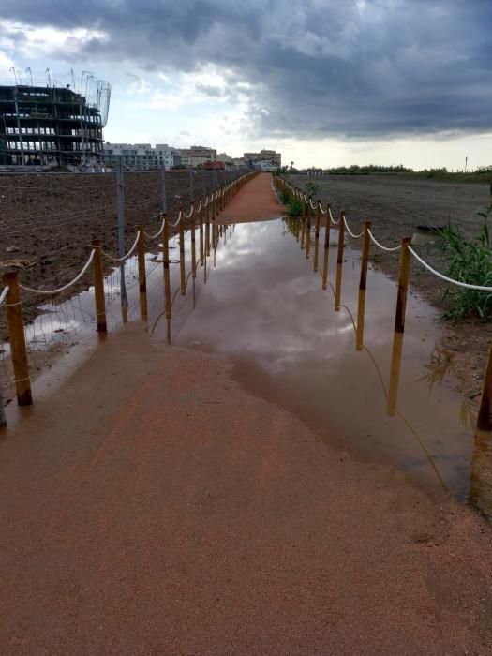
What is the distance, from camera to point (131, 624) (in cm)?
254

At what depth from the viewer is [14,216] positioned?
16.2 meters

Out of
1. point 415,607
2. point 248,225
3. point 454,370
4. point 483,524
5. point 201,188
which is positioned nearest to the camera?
point 415,607

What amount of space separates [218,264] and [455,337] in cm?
634

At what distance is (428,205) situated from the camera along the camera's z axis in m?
25.7

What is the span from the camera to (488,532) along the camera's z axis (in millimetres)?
3162

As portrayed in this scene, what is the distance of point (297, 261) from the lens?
12258mm

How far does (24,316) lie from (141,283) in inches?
64.0

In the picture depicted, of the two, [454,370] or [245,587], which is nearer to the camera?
[245,587]

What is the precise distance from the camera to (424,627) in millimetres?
2541

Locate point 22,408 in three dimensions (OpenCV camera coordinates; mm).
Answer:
(-1876, 674, 4688)

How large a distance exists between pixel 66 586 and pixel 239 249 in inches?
468

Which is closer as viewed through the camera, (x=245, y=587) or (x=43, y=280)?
(x=245, y=587)

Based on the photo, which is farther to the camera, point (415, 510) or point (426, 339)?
point (426, 339)

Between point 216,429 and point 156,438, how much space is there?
1.55 ft

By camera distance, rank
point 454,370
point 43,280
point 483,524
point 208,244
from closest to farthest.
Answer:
point 483,524 → point 454,370 → point 43,280 → point 208,244

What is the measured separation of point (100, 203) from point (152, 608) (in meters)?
20.2

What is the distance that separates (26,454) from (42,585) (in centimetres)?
138

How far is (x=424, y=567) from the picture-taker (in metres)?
2.90

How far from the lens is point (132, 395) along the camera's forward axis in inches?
196

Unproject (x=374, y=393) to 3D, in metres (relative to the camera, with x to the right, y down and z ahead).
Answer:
(1.20, 0.61, 5.21)

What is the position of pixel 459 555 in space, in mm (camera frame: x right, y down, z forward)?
(1143, 1216, 2980)

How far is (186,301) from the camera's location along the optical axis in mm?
8672
